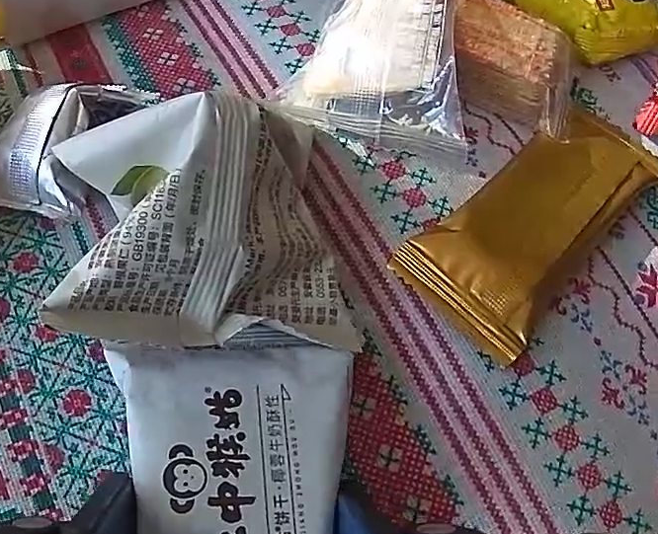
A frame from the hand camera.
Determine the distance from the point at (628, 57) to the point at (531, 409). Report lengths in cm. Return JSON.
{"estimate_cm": 16}
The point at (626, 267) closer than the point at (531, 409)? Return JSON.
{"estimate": false}
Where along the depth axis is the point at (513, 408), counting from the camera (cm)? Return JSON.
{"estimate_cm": 18}
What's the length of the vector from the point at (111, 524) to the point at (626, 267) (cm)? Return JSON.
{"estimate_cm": 16}
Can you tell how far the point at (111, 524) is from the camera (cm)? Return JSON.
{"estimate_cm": 12}
